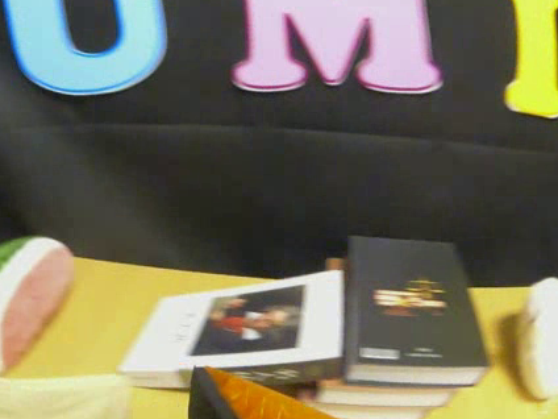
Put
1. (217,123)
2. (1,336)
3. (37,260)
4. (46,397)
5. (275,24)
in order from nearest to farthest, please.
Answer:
1. (46,397)
2. (1,336)
3. (37,260)
4. (275,24)
5. (217,123)

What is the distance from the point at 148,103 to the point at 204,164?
0.16 meters

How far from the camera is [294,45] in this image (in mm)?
657

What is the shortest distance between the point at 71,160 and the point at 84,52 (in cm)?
23.8

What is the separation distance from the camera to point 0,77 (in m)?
0.65

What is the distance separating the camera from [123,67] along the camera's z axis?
661 mm

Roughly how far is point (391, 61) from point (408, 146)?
165mm

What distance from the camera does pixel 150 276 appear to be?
27.99 inches

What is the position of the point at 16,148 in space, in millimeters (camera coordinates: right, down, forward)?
(-492, -139, 704)

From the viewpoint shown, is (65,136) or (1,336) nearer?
(1,336)

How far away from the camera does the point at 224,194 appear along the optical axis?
777mm

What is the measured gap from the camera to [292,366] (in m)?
0.41

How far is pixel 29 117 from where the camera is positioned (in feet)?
2.28

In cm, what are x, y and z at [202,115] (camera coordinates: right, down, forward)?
(-12.4, -18.2, 71.0)

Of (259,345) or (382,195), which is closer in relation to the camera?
(259,345)

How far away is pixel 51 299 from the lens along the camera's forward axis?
0.55 metres

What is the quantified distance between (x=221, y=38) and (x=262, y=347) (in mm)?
521

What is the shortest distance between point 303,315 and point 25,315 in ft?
1.17

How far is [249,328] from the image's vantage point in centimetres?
48.8

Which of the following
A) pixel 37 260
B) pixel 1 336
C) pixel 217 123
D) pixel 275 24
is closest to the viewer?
pixel 1 336

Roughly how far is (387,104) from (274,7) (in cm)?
25.4

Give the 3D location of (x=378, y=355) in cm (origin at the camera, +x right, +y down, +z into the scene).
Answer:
(11.1, 15.7, 40.3)

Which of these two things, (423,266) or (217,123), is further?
(217,123)
